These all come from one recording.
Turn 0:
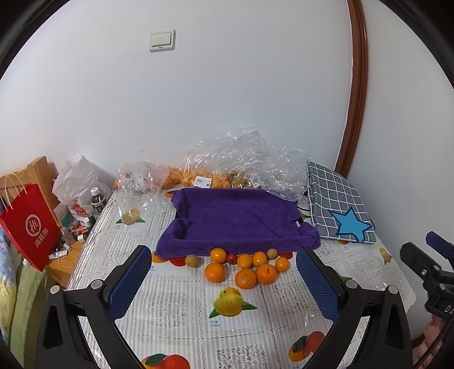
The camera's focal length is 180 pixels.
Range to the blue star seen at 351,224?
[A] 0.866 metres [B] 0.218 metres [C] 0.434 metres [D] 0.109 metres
[C]
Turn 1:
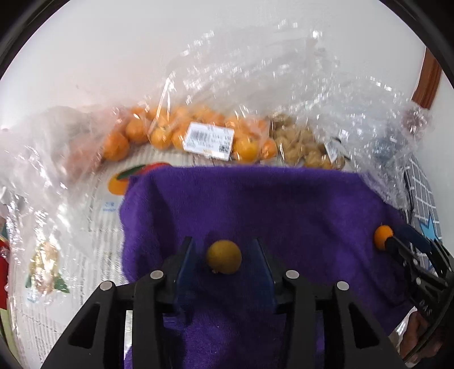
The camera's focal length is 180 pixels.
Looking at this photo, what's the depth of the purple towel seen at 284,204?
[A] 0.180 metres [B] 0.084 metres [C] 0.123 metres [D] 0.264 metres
[A]
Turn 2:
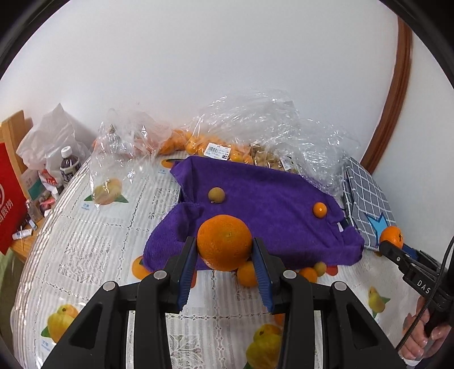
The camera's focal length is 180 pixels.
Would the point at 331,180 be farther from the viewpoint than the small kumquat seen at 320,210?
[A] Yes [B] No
[A]
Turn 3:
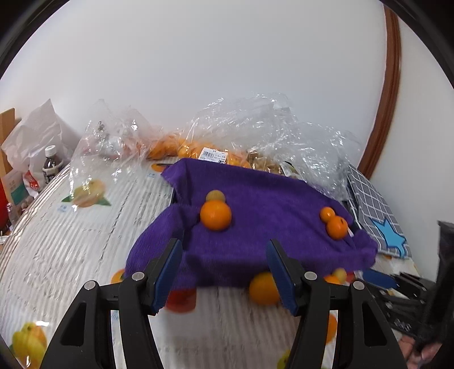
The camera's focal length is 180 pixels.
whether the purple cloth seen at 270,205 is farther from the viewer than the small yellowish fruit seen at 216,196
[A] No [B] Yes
[B]
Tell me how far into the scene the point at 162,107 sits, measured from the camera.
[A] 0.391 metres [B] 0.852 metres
[A]
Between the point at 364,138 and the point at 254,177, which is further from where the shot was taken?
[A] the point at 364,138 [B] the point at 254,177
[A]
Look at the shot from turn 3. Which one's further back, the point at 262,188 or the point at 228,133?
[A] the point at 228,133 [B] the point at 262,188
[A]
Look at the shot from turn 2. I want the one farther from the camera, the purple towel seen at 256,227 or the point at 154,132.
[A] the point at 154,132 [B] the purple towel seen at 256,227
[A]
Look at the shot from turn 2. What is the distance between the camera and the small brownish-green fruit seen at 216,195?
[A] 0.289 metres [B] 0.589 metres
[A]
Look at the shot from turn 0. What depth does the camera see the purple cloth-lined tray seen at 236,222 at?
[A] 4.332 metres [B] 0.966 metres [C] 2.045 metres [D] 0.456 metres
[D]
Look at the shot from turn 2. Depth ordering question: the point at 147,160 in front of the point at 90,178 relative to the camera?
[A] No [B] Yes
[A]
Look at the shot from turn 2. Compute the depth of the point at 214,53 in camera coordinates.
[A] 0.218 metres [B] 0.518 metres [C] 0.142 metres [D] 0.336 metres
[D]
